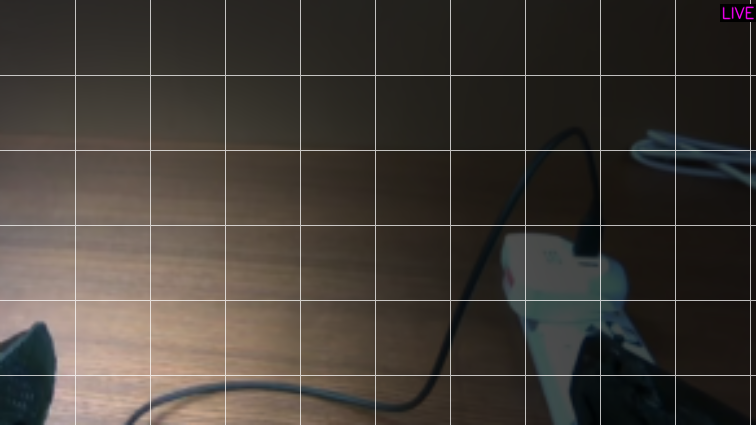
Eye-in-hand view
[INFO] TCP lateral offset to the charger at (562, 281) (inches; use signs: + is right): 6
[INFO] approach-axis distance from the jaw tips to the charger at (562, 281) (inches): 8
